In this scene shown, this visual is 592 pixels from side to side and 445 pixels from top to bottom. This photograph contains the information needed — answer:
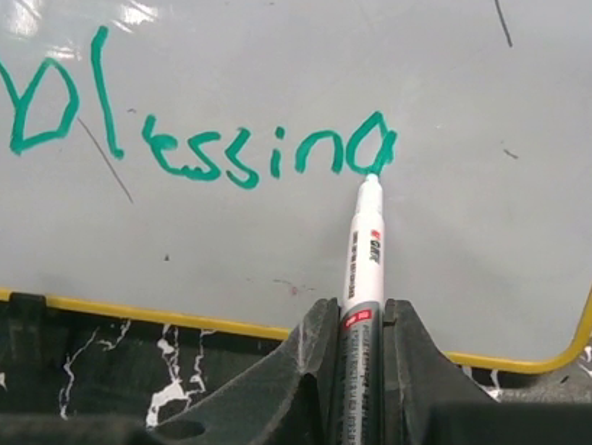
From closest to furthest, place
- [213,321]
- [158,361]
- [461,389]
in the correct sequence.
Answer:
[461,389]
[213,321]
[158,361]

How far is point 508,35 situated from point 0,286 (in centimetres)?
22.1

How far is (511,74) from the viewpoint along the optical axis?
0.566 feet

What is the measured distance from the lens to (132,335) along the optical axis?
0.938 feet

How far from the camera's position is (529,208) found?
194 millimetres

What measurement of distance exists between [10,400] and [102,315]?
49mm

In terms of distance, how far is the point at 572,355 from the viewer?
0.737 ft

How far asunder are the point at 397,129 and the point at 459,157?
2.1 cm

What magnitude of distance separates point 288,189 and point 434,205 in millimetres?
49

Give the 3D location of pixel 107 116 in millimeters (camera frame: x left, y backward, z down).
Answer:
(60, -217, -34)

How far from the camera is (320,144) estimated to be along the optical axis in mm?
202

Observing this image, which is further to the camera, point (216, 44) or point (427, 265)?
point (427, 265)

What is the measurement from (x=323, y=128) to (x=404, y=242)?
0.160 ft

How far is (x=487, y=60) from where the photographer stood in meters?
0.173

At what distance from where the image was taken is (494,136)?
7.25 inches

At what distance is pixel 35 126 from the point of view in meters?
0.226

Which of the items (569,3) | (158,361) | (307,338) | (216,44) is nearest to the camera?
(307,338)

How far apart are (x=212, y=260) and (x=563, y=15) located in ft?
0.482

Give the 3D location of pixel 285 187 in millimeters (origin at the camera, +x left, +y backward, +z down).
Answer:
(3, -214, -11)

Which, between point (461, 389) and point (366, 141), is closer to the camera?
point (461, 389)

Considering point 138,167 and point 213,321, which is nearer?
point 138,167

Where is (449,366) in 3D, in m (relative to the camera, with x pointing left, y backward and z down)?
(-0.025, -0.099, 0.023)

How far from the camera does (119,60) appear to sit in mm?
204
